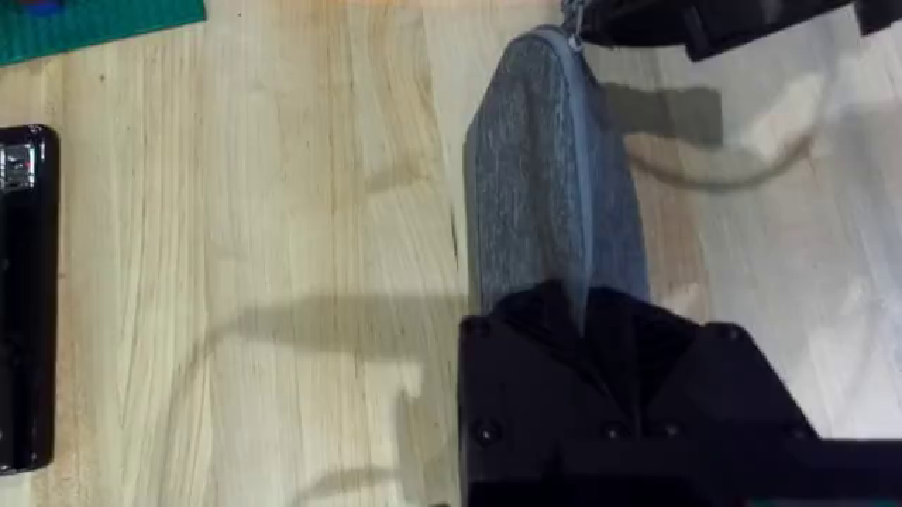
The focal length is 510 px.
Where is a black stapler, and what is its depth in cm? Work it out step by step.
Position in the image: (26, 295)
Edges: (30, 124), (30, 471)
Apparent size = 471 − 124 = 347 px
True size ≈ 18.3 cm
Depth = focal length × true size / apparent size = 510 × 18.3 / 347 = 26.9 cm
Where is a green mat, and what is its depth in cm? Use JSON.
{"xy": [97, 26], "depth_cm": 30.7}
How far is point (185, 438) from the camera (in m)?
0.265
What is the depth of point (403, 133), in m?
0.299
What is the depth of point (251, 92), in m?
0.303
